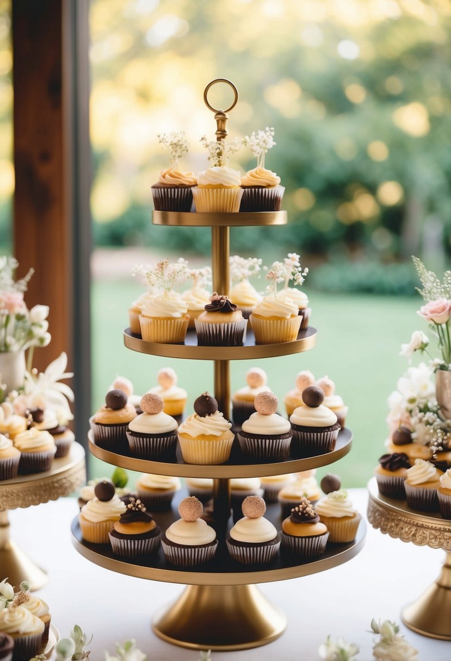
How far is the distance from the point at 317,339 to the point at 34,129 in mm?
3390

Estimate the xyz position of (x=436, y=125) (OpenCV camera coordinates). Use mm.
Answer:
(1558, -1512, 5773)

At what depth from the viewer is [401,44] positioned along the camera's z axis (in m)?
5.55

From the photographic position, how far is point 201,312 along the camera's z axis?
2.47 meters

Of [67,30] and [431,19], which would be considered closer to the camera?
[67,30]

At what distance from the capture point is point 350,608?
2.55m

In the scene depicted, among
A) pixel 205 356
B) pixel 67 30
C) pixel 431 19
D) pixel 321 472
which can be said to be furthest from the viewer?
pixel 321 472

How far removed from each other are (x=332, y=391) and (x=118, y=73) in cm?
361

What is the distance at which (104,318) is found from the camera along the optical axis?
6367mm

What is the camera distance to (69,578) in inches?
109

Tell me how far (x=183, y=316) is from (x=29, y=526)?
143 cm

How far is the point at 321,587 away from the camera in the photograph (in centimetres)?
271

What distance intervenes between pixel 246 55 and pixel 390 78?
108 cm

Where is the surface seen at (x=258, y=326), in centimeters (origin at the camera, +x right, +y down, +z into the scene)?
(9, -1, 227)

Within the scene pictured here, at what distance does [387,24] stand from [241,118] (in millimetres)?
1207

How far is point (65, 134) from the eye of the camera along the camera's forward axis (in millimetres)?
3506

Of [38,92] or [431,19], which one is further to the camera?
[431,19]

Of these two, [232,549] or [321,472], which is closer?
[232,549]

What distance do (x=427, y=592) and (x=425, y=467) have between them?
44cm

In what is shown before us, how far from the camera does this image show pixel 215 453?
7.13 ft

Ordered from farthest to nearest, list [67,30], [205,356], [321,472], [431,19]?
[321,472] → [431,19] → [67,30] → [205,356]

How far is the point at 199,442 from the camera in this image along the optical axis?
215 centimetres

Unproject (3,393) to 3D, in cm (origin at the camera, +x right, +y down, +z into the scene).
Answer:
(-79, 23, 279)
